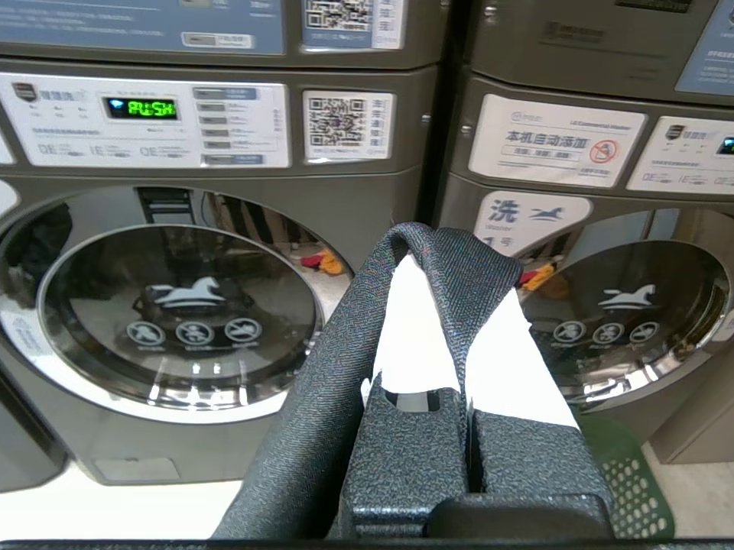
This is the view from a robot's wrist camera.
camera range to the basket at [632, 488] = 0.996 m.
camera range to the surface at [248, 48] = 0.502 m.
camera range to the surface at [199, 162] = 0.588 m.
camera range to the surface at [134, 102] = 0.532 m.
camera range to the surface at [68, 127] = 0.546 m.
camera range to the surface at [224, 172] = 0.601 m.
